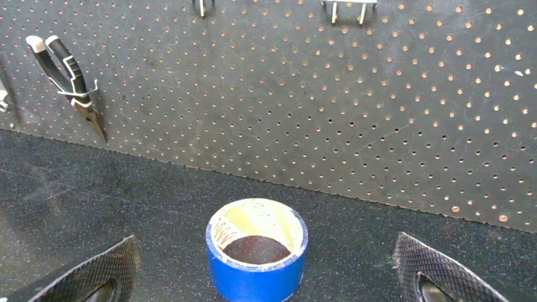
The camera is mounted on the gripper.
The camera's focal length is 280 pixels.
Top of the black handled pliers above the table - 17.2 cm.
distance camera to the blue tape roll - 22.7 cm.
